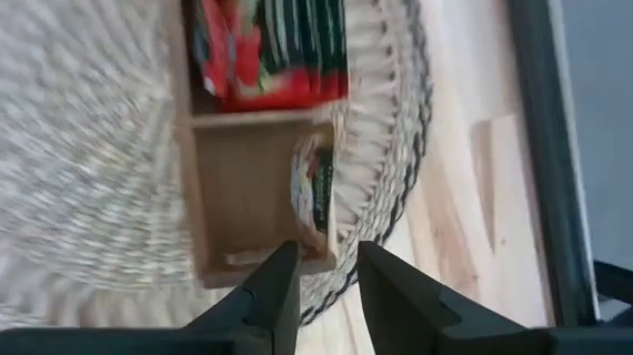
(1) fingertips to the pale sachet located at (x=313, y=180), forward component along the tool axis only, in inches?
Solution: 3.1 inches.
